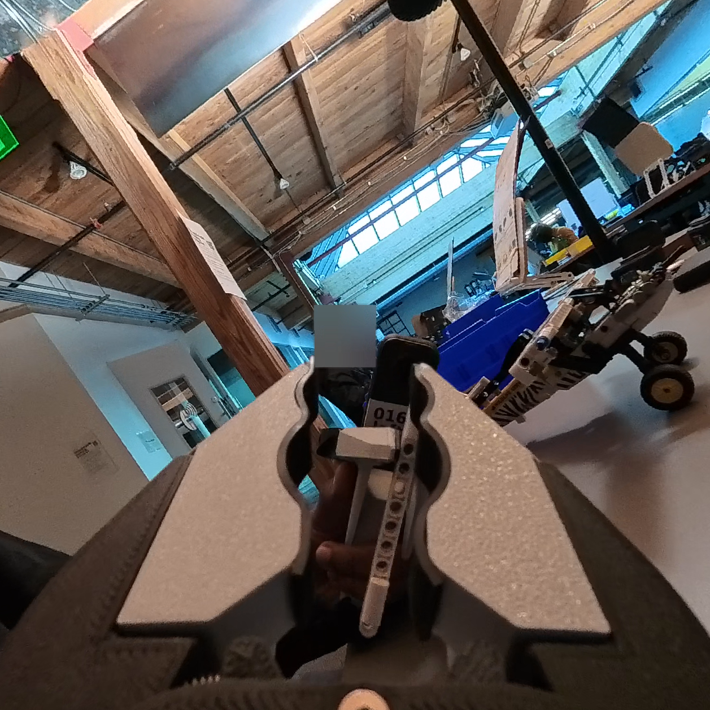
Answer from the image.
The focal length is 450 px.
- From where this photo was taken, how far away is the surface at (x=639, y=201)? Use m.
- 3.012 meters
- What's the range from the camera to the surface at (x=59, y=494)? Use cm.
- 403.7 centimeters
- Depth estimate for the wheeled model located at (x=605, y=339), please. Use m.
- 0.337 meters
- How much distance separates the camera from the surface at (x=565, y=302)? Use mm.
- 328 millimeters
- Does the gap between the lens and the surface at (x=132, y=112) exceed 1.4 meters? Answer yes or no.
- Yes
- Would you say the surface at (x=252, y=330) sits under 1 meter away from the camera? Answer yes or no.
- No
